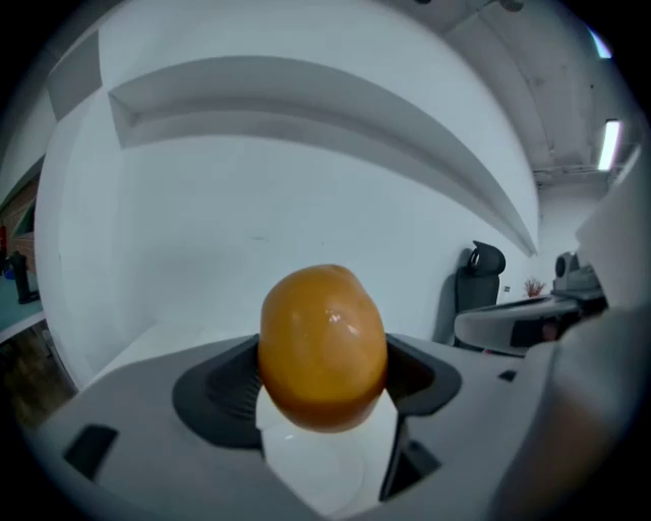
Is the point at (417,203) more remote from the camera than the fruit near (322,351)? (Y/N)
Y.

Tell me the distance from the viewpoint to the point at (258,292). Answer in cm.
39.6cm.

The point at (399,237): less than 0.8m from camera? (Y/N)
Y.

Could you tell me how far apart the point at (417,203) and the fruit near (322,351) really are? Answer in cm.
62.6cm.

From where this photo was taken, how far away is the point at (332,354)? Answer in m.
0.049m.

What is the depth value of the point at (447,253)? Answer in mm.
597mm.

